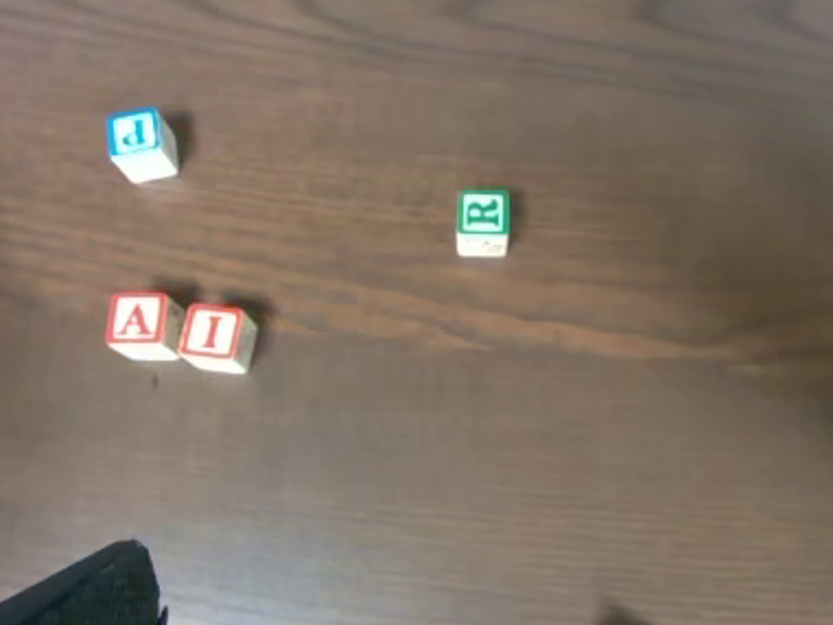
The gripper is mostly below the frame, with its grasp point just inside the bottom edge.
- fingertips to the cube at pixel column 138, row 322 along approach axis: 284 mm
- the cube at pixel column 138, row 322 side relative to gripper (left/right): left
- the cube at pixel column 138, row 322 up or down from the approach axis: down
